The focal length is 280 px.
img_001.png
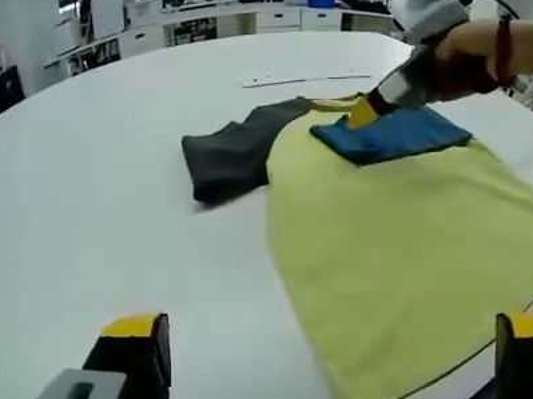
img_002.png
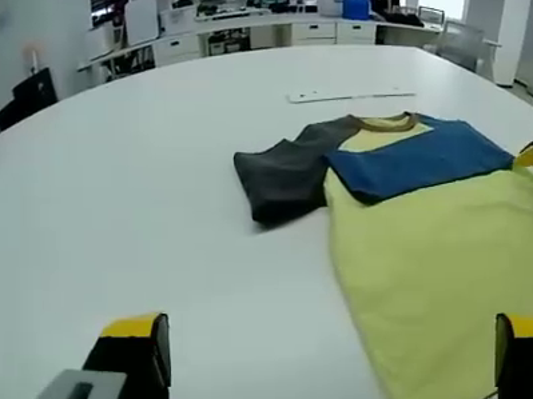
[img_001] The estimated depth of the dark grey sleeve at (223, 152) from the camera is 31.7cm.
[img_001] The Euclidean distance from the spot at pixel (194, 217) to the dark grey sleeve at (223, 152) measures 8.4cm.
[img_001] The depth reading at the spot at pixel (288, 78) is 55.7cm.
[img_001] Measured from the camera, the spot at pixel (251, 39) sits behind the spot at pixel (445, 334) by 73.1cm.
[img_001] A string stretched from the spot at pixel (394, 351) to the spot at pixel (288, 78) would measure 53.9cm.
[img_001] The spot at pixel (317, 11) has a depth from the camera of 201.5cm.
